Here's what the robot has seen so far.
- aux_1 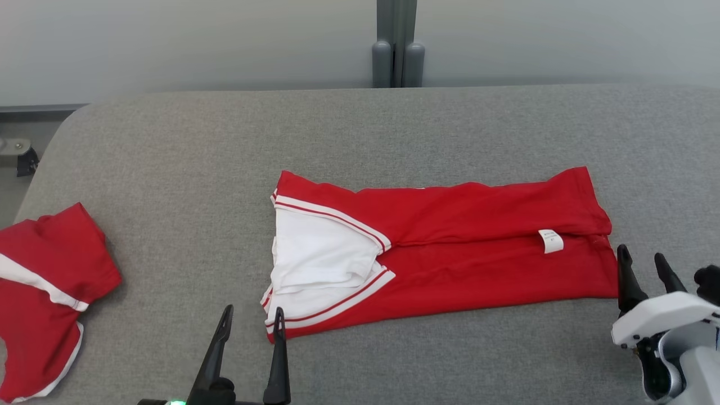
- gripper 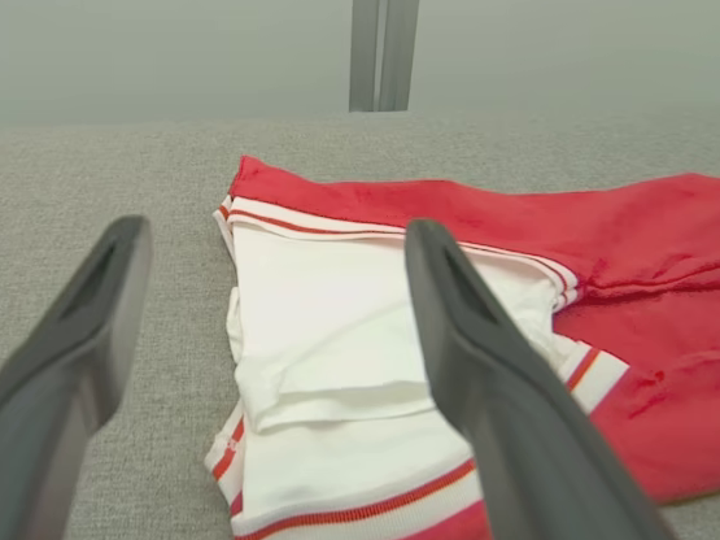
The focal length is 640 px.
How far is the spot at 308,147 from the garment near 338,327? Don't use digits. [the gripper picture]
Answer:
Twenty-one centimetres
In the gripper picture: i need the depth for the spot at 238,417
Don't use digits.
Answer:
Twenty-three centimetres
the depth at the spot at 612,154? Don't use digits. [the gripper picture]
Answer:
Forty-five centimetres
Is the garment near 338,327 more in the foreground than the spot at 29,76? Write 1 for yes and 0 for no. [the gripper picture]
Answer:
1
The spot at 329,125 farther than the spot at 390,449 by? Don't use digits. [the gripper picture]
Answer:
Twenty-five centimetres
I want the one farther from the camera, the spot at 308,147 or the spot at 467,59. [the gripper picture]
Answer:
The spot at 467,59
